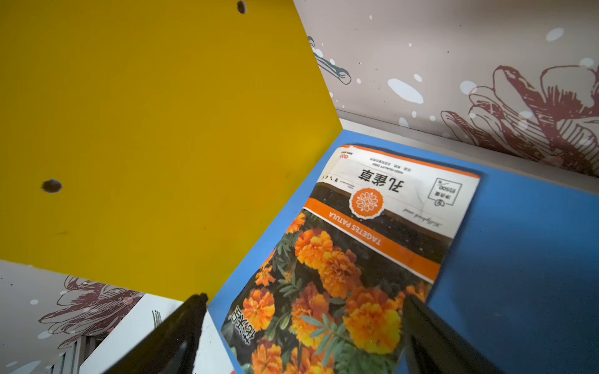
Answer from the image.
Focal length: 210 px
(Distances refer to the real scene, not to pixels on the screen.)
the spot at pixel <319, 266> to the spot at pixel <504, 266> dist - 10.0cm
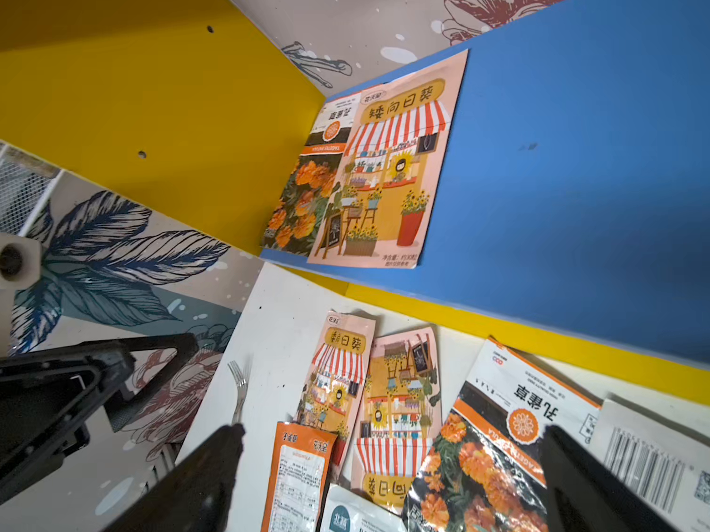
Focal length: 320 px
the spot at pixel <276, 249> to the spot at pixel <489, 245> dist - 22.4cm
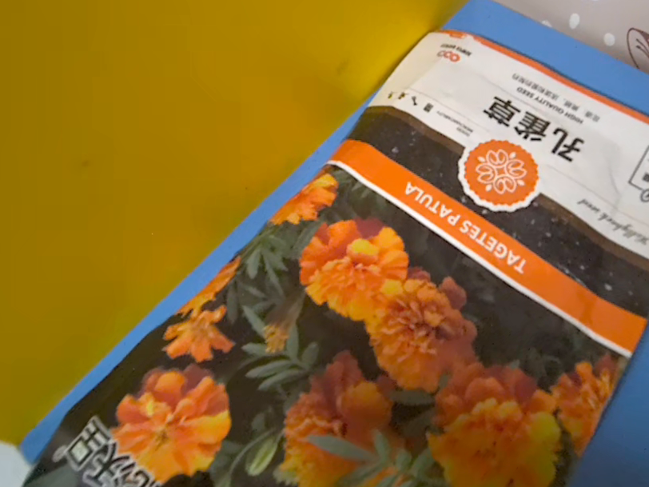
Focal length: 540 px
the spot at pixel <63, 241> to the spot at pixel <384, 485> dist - 8.5cm
